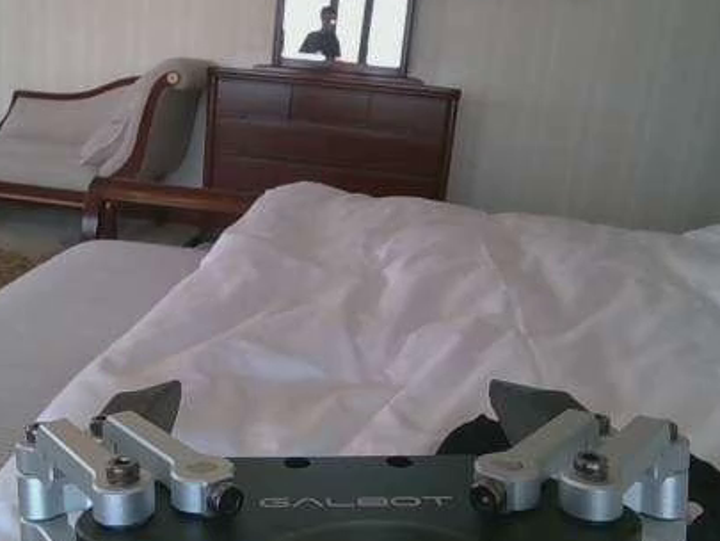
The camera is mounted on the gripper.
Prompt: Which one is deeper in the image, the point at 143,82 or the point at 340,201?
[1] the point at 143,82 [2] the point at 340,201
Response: 1

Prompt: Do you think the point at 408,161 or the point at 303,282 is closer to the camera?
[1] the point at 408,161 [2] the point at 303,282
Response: 2

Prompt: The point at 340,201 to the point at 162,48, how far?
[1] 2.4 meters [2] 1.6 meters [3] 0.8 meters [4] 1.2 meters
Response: 1

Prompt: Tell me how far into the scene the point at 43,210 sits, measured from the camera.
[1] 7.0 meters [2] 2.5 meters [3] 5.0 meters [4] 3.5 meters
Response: 4

